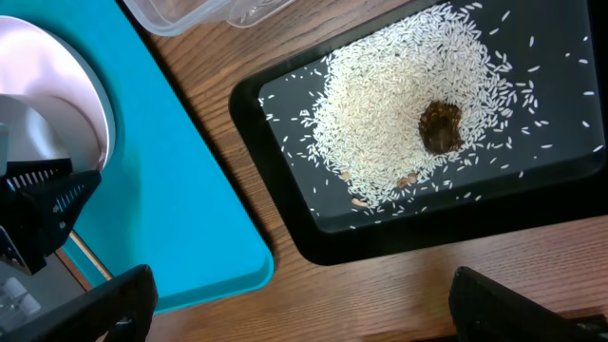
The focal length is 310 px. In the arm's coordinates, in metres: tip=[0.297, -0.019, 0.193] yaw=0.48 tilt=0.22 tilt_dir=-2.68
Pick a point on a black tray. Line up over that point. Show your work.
Black tray: at (549, 198)
Going straight down, the gripper lands at: (353, 119)
Offset right in the picture ≈ 0.165 m
Offset up in the picture ≈ -0.054 m
Picture right, in the arm's axes = (cos(yaw), sin(yaw)) = (cos(0.48), sin(0.48)) = (0.887, 0.462)
Picture up, in the arm's axes = (-sin(yaw), cos(yaw)) = (-0.462, 0.887)
Move = offset right * picture right + offset up * picture up = 0.165 * (0.887, 0.462) + (-0.054) * (-0.462, 0.887) = (0.171, 0.028) m
New position = tip + move = (0.297, -0.019) + (0.171, 0.028) = (0.468, 0.009) m
Length of the move = sqrt(0.171^2 + 0.028^2) = 0.173 m
Lined up before moving (within 0.02 m)? 0.173 >= 0.02, so no
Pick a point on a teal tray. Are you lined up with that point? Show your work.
Teal tray: at (165, 219)
Going straight down, the gripper lands at: (353, 119)
Offset right in the picture ≈ -0.220 m
Offset up in the picture ≈ -0.141 m
Picture right, in the arm's axes = (cos(yaw), sin(yaw)) = (cos(0.48), sin(0.48)) = (0.887, 0.462)
Picture up, in the arm's axes = (-sin(yaw), cos(yaw)) = (-0.462, 0.887)
Move = offset right * picture right + offset up * picture up = -0.220 * (0.887, 0.462) + (-0.141) * (-0.462, 0.887) = (-0.130, -0.227) m
New position = tip + move = (0.297, -0.019) + (-0.130, -0.227) = (0.167, -0.246) m
Length of the move = sqrt((-0.130)^2 + (-0.227)^2) = 0.262 m
Lined up (within 0.02 m)? 0.262 >= 0.02, so no
